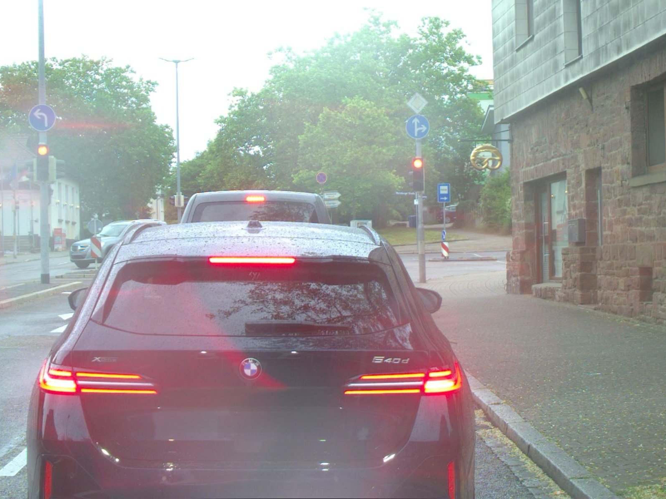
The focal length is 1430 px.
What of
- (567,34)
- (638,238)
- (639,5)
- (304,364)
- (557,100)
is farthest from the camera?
(557,100)

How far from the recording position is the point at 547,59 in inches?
928

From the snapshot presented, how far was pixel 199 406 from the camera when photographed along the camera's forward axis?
17.4 ft

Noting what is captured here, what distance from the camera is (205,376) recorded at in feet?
17.5

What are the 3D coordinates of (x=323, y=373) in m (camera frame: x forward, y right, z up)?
(5.35, -0.04, -0.46)

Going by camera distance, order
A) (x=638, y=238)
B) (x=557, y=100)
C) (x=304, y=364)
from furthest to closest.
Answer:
(x=557, y=100) > (x=638, y=238) > (x=304, y=364)

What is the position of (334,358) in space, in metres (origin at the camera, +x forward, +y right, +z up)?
(5.34, 0.01, -0.41)

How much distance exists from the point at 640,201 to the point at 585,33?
3.40m

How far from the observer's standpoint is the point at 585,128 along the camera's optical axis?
73.0 ft

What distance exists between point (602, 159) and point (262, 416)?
16.6 meters

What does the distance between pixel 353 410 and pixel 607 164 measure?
16304 mm

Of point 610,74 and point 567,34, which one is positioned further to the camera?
point 567,34

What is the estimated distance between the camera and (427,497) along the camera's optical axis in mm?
5330

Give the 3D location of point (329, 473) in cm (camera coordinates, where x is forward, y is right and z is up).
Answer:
(525, -1, -82)

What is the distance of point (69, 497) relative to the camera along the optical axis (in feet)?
17.4

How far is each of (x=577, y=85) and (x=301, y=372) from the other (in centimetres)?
1702

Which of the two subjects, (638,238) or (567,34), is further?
(567,34)

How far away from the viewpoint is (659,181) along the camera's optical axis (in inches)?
717

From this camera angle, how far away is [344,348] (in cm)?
536

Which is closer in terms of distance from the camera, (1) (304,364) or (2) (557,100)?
(1) (304,364)

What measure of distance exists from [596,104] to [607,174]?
3.46 feet

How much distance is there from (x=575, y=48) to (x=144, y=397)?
1717cm

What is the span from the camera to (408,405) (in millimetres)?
5372
